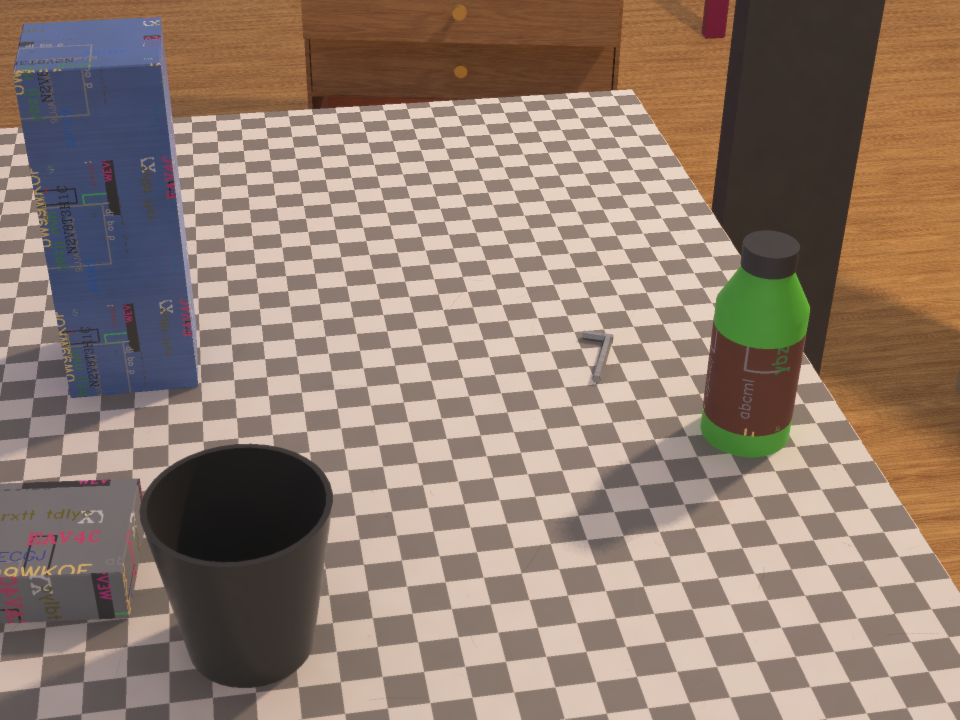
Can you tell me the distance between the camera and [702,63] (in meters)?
3.660

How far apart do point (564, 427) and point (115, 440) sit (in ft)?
0.846

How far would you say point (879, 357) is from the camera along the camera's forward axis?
8.420ft

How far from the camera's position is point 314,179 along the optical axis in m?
1.098

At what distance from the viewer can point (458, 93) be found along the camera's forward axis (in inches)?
108.26

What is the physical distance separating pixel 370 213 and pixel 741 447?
1.191ft

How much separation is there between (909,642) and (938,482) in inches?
65.22

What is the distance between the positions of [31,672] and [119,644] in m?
0.042

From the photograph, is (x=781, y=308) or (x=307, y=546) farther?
(x=781, y=308)

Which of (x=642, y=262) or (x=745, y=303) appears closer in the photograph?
(x=745, y=303)

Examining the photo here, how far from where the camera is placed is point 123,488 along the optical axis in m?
0.744

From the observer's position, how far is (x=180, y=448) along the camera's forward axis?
82.1cm

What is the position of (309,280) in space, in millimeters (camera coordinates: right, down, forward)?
(-115, -54, 975)

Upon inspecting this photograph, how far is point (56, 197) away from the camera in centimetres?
78.6

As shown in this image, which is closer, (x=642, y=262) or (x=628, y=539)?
(x=628, y=539)

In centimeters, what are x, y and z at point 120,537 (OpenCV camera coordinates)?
(-17.7, 8.7, 71.2)

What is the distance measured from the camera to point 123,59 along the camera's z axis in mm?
759
